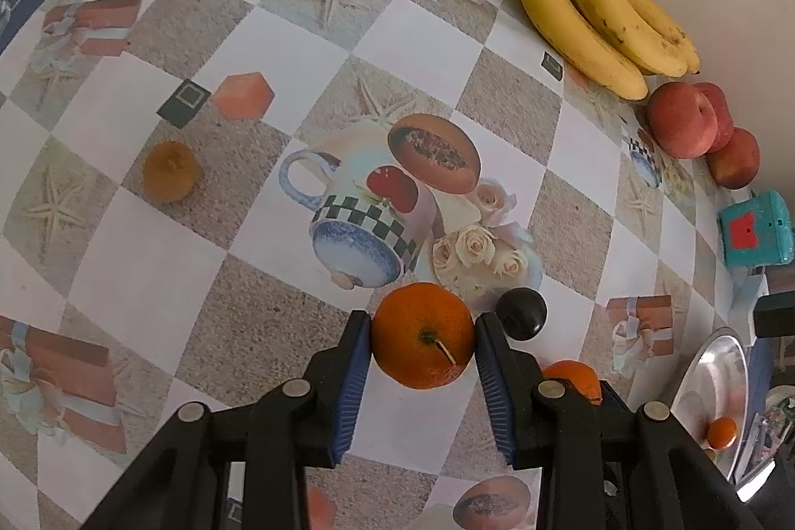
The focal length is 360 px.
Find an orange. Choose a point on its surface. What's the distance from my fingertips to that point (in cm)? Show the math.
Where the fingertips would meet: at (418, 319), depth ~ 13.1 cm
Orange: at (420, 327), depth ~ 10.7 cm
Ahead = object depth - fingertip depth = 10.7 - 13.1 = -2.4 cm
Right of the fingertips ~ 0.1 cm
Down from the fingertips ~ -0.4 cm
Distance = sqrt(ahead**2 + right**2 + down**2) = sqrt((-2.4)**2 + 0.1**2 + (-0.4)**2) = 2.4 cm
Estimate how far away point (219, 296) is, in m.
0.135
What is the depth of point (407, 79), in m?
0.189
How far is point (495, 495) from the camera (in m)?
0.156
